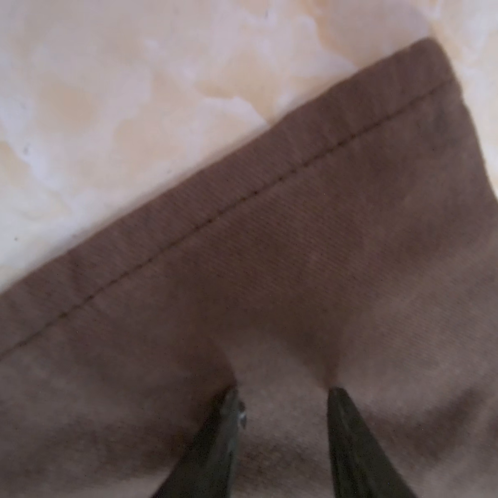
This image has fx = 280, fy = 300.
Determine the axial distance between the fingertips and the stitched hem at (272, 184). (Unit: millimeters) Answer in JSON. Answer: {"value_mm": 20}
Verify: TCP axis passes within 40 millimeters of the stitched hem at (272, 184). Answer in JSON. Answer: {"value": false}
